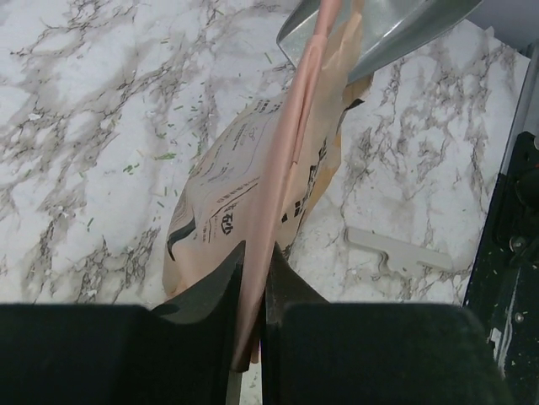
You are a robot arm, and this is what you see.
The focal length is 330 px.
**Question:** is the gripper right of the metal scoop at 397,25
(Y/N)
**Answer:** N

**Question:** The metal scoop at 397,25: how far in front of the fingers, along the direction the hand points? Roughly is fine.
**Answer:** 14 cm

